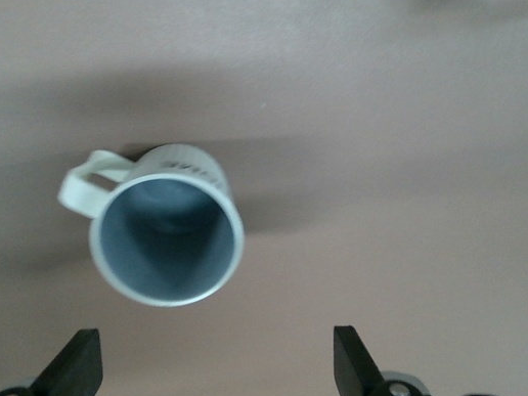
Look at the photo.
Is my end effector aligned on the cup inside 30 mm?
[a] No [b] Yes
a
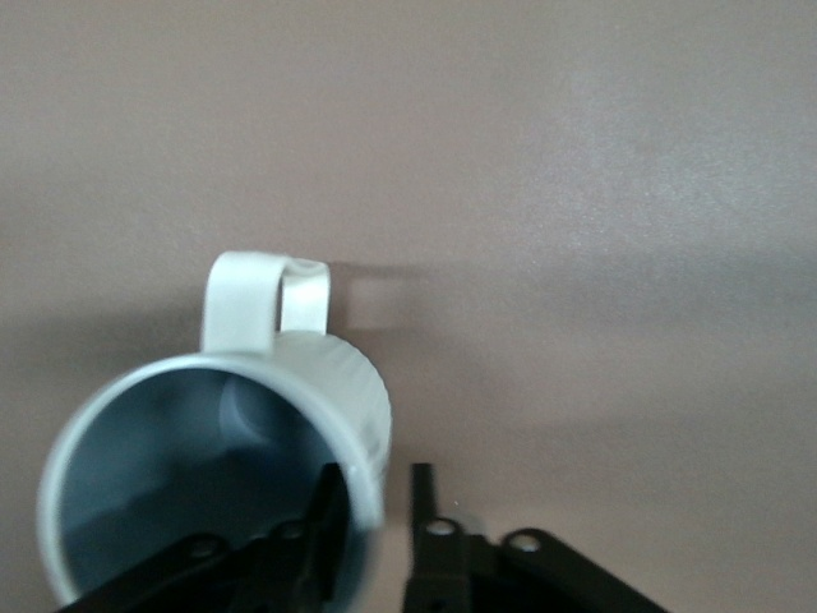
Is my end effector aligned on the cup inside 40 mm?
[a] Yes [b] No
b
